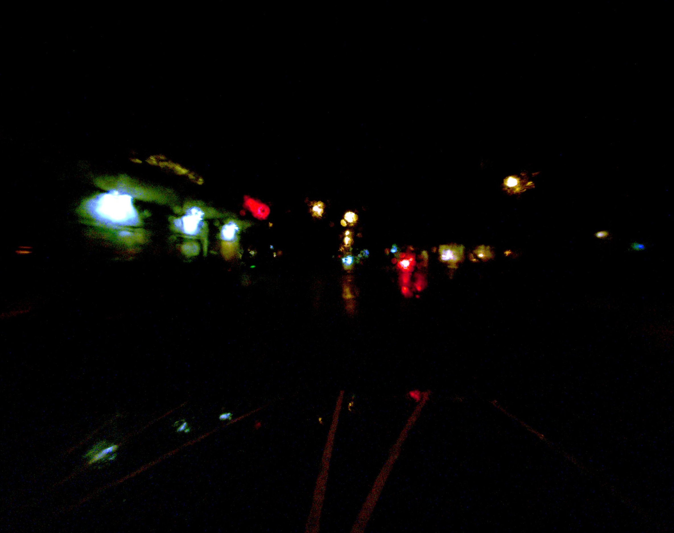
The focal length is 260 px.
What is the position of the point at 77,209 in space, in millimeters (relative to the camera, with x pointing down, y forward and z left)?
(-1538, 7143, 6995)

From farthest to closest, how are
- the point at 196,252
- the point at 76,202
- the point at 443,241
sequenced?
the point at 443,241
the point at 196,252
the point at 76,202

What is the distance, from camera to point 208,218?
12.7 metres

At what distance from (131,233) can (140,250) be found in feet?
2.31

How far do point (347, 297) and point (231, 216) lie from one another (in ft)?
22.8

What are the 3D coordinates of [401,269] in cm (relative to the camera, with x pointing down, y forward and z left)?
(31, 2567, -653)

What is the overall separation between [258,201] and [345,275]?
74.0 feet

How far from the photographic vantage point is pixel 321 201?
4595 cm

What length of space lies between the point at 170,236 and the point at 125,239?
87.5 inches

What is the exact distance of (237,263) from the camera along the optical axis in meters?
17.4

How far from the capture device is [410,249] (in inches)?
1473

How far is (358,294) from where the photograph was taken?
11.1 m

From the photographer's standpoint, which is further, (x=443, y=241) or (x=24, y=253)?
(x=443, y=241)

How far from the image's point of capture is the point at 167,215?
1059cm

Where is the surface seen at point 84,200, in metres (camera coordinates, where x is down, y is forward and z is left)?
(-1.81, 7.31, 6.98)

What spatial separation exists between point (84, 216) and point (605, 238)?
1687cm

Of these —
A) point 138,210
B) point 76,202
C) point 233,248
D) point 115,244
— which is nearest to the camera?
point 76,202

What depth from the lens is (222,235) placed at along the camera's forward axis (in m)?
15.2

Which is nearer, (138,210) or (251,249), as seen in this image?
(138,210)

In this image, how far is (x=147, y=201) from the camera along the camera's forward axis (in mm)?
8845

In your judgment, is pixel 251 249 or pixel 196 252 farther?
pixel 251 249

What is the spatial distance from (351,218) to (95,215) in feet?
142

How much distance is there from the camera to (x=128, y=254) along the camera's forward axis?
878 cm
